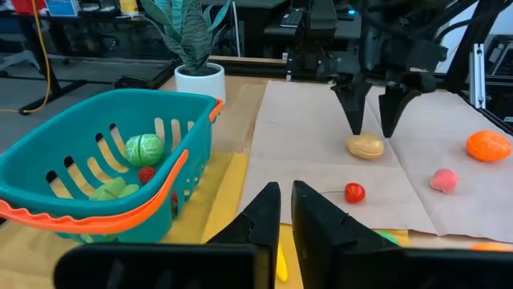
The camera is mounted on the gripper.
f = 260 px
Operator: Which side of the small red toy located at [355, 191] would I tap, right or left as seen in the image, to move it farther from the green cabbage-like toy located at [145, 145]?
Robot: left
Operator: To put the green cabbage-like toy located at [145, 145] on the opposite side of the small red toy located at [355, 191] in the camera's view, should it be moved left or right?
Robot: right
